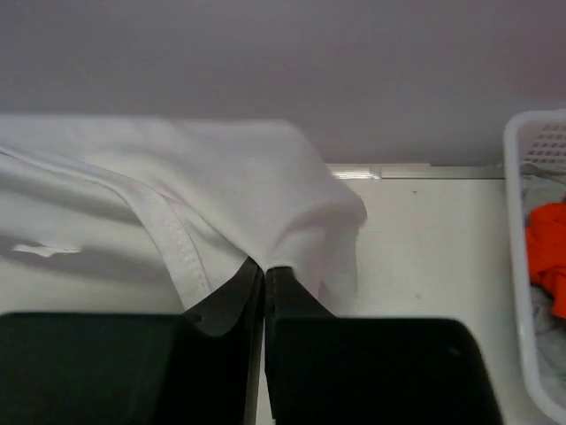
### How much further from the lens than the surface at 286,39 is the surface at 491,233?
4.3 inches

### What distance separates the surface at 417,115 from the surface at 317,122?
5.3 inches

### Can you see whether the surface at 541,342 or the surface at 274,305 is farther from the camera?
The surface at 541,342

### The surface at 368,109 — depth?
17.9 inches

